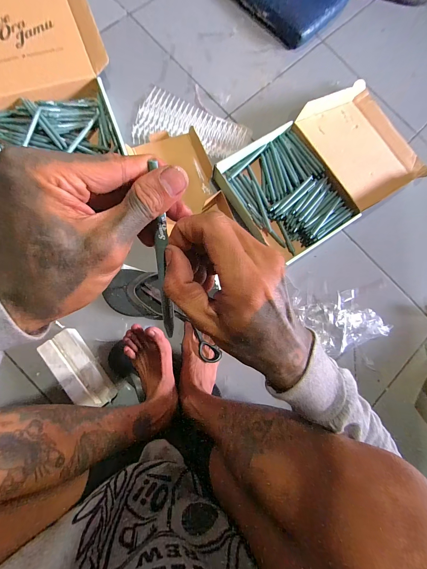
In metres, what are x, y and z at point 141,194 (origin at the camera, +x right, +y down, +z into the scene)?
(-0.042, -0.052, 0.151)

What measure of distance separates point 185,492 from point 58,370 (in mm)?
355

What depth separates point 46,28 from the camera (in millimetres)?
616

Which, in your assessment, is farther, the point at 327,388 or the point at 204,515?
the point at 204,515

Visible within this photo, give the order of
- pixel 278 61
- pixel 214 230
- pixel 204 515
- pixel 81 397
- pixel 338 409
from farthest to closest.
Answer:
pixel 278 61
pixel 81 397
pixel 204 515
pixel 338 409
pixel 214 230

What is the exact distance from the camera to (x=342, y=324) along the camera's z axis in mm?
613

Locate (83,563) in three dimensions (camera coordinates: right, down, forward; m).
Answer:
(-0.111, 0.239, 0.204)

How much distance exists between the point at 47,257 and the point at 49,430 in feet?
0.775

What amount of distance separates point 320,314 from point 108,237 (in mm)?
598

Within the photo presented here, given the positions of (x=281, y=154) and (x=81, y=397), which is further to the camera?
(x=281, y=154)

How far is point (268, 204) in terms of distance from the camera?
2.164ft

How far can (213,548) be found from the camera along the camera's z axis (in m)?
0.235

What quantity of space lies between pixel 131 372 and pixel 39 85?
0.706 meters

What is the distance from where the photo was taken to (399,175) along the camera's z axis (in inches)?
27.11

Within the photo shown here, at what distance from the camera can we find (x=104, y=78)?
26.61 inches

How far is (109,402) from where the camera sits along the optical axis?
0.518m

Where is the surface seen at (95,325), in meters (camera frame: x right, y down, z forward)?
(-0.280, 0.100, 0.596)

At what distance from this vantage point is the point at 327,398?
0.679 ft

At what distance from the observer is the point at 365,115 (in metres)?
0.765

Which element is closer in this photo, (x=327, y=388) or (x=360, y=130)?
(x=327, y=388)

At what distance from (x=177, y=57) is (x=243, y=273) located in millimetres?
838

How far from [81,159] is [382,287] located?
758 mm

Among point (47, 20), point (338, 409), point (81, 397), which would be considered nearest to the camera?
point (338, 409)
